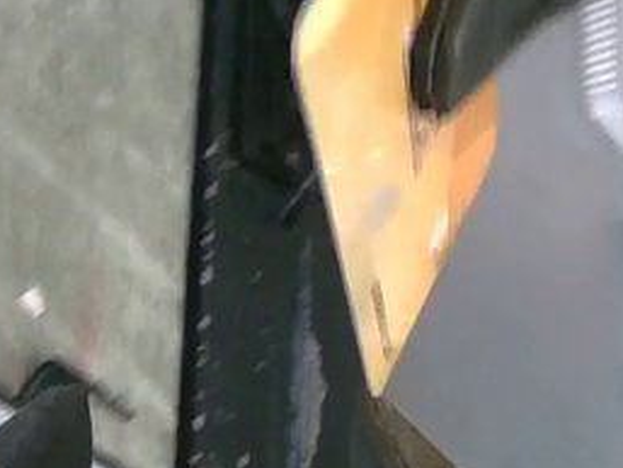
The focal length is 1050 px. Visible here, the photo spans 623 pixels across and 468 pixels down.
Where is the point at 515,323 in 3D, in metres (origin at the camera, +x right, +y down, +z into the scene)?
(0.127, 0.057, 0.662)

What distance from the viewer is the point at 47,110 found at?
1.265ft

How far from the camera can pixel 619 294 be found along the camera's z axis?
0.814 meters

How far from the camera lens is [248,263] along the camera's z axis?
45.4 centimetres

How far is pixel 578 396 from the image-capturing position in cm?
71.8

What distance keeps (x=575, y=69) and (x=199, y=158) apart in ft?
1.532

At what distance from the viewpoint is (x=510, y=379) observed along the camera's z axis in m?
0.639

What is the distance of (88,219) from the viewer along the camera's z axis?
39.0 centimetres

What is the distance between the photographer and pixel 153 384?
40.0cm

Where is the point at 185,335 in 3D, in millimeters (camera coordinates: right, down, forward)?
(-52, 42, 424)

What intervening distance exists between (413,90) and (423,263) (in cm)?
2.9

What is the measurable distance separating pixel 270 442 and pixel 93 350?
0.102 metres

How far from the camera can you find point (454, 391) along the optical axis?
583 mm

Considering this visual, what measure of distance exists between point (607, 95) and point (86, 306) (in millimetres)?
565

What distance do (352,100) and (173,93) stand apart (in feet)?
1.064

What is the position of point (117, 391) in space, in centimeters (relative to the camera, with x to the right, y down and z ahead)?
(-7.2, 5.9, 38.4)

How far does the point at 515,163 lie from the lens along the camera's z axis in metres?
0.708
